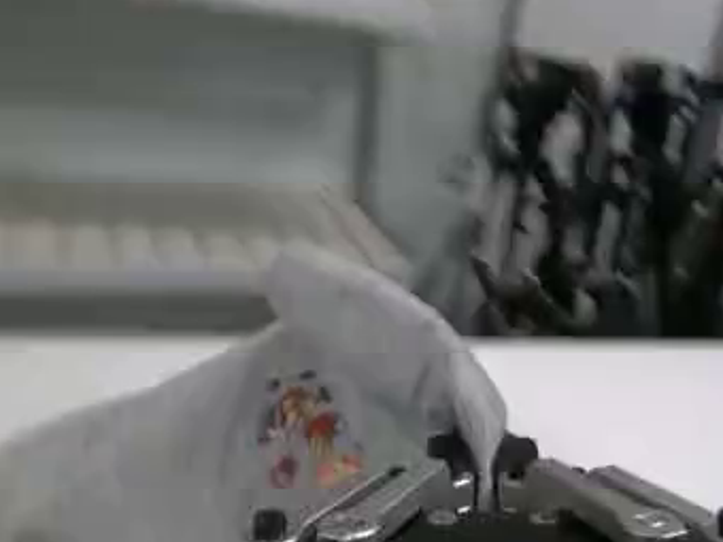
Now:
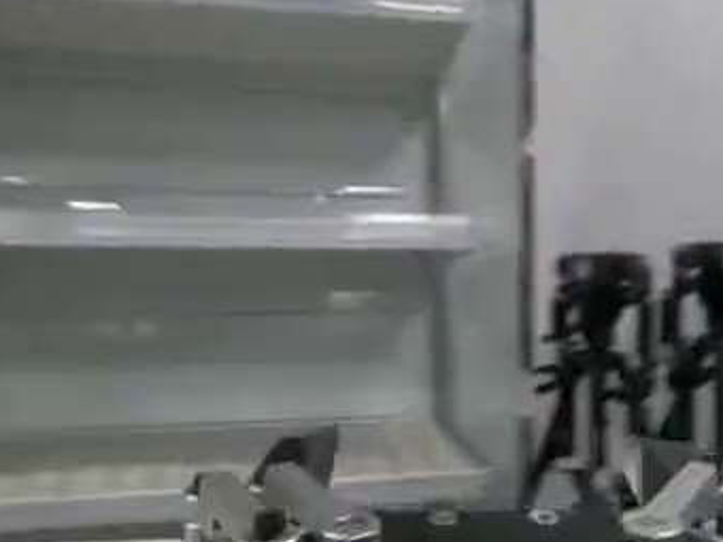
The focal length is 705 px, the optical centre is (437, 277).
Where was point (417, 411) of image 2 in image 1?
[337, 192]
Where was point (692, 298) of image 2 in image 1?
[620, 113]
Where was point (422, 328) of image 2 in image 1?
[350, 107]
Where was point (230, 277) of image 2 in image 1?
[138, 18]
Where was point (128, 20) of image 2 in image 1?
out of view
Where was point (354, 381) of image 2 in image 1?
[271, 153]
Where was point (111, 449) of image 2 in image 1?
[4, 203]
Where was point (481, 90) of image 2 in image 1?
out of view
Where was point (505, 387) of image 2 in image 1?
[451, 193]
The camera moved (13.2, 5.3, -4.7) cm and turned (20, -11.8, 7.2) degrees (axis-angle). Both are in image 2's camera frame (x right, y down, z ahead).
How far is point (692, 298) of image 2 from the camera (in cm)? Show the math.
In image 1: (620, 113)
Lens distortion: small
Corrected for the turn = (620, 113) rotated by (-20, 11.8, -7.2) degrees = (772, 327)
Parallax in x = 772 − 692 = 80 px
Pixels from centre = 772 − 437 = 335 px
Depth = (focal length × move right − pixels from centre × move ahead) ÷ parallax = (705 × 13.2 − 335 × (-4.7)) ÷ 80 = (9306 − (-1574.5)) ÷ 80 = 10880.5 ÷ 80 = 136.0 cm
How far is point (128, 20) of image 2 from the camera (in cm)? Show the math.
In image 1: out of view, so can't triangulate
Depth ≈ 109.4 cm
